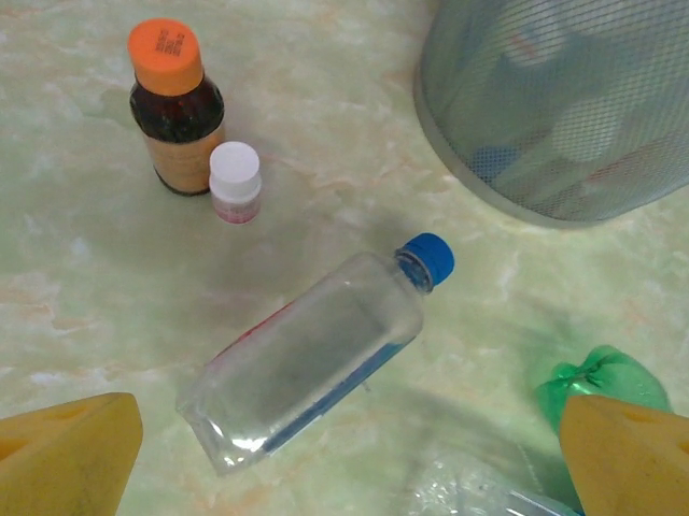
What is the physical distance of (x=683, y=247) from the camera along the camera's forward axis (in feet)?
1.106

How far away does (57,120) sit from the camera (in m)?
0.260

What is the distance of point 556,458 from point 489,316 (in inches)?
3.63

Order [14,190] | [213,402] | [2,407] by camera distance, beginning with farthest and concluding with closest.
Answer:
[14,190]
[2,407]
[213,402]

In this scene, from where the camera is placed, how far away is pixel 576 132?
0.741 ft

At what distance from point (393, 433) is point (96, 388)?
0.159 metres

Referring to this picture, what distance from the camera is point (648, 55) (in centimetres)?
17.6

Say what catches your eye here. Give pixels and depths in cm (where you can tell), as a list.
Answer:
- bin (538, 118): 23.2 cm
- pale green table (97, 301): 22.9 cm
- clear flat bottle (312, 355)
- brown bottle (176, 118): 19.7 cm
- small white-capped vial (235, 183): 22.1 cm

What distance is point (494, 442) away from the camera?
0.249m

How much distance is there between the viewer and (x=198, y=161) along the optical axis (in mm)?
224

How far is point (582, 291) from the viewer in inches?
11.84

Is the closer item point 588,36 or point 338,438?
point 588,36

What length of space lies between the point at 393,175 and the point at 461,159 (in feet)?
0.159

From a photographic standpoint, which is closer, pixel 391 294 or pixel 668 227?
pixel 391 294

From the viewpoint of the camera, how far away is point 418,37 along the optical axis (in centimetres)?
35.6

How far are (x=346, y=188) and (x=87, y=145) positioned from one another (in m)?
0.164

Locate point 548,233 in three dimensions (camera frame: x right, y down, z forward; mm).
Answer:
(151, -18, 312)

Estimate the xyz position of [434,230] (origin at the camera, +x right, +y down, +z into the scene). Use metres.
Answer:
(0.062, -0.019, 0.291)
